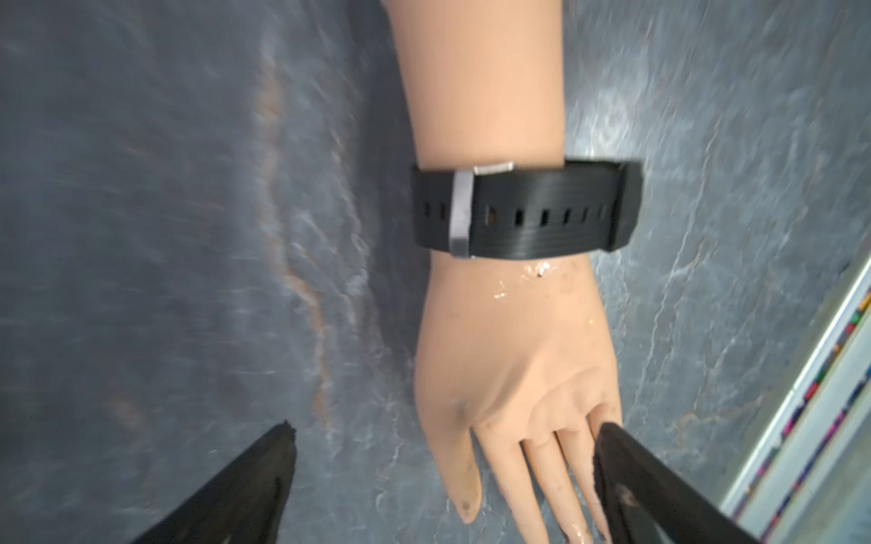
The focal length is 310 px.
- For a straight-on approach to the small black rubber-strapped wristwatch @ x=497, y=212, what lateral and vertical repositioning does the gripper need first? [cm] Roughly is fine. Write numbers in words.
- two centimetres right, six centimetres up
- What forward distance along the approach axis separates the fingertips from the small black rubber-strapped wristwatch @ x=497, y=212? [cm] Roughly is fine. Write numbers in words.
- two centimetres
